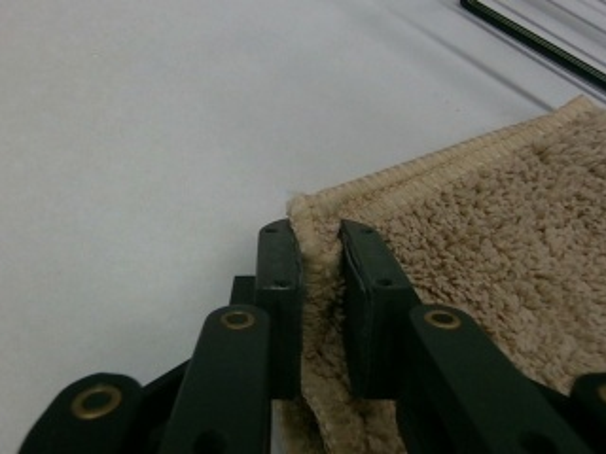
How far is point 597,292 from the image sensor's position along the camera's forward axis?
0.328 feet

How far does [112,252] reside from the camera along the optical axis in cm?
11.1

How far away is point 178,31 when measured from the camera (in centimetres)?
14.7

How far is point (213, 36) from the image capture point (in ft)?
0.49

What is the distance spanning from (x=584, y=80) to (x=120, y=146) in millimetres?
176

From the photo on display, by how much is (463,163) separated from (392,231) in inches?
1.25

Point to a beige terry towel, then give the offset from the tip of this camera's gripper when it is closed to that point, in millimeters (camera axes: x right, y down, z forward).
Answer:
(531, 248), offset (53, -1, -9)

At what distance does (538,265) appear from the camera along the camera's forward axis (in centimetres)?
10.2

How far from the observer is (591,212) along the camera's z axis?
11.2cm

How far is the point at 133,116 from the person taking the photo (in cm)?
13.0

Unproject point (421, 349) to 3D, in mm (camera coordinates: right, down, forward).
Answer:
(17, 18, 61)

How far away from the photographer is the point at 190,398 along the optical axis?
50 millimetres

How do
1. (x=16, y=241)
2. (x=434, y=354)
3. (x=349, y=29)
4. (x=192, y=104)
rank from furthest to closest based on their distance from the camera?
(x=349, y=29)
(x=192, y=104)
(x=16, y=241)
(x=434, y=354)

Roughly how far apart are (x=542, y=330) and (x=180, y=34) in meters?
0.14

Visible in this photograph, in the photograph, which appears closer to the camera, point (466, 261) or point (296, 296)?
point (296, 296)

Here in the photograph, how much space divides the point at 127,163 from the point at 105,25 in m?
0.06

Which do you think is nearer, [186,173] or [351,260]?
[351,260]

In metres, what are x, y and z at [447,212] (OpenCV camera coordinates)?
(0.036, -0.004, 0.105)
